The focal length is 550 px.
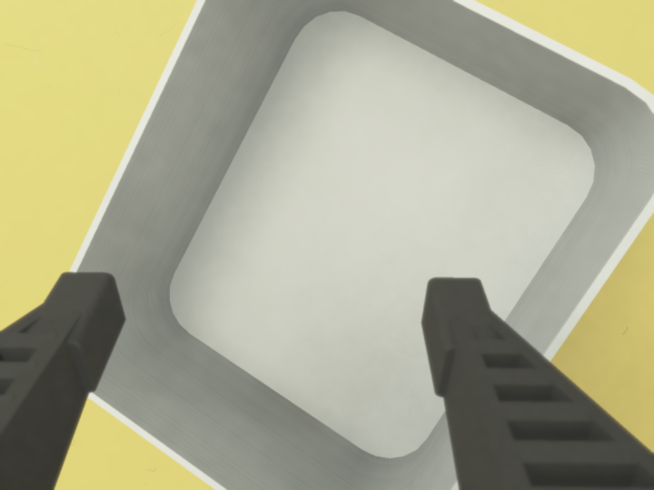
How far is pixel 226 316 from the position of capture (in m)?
0.272

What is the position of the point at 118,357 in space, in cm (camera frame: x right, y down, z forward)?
(-8.6, 4.6, 22.6)

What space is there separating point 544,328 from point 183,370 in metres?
0.152

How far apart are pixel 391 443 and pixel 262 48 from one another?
0.612ft

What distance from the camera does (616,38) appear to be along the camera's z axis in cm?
22.5

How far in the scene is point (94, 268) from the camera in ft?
0.675

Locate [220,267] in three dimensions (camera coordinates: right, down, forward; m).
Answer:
(-0.053, 0.011, 0.271)

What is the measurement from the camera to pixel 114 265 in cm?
21.8

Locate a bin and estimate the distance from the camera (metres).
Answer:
(344, 225), 0.255 metres

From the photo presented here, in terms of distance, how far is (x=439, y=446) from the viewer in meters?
0.220

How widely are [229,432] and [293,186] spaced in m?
0.112

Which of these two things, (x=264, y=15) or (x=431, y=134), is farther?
(x=431, y=134)

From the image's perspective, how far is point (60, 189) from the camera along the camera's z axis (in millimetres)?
292

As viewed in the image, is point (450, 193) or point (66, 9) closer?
point (450, 193)

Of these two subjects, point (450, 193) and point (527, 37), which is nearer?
point (527, 37)

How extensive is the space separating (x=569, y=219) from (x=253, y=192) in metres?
0.142

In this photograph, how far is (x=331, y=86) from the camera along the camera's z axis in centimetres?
25.1

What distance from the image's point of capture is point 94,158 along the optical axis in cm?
28.6
